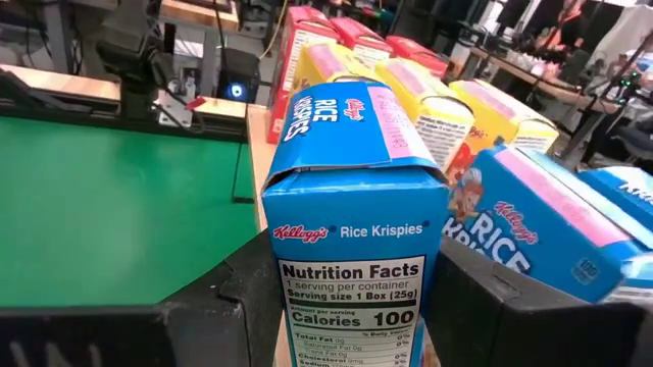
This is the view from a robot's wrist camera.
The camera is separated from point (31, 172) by 16.2 inches.
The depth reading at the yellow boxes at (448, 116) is 7.4 inches.
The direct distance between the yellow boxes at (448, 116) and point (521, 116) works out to 2.4 inches.
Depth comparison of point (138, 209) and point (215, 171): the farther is point (215, 171).
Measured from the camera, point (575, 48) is 119.3 inches away.
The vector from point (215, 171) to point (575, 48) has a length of 147.1 inches.
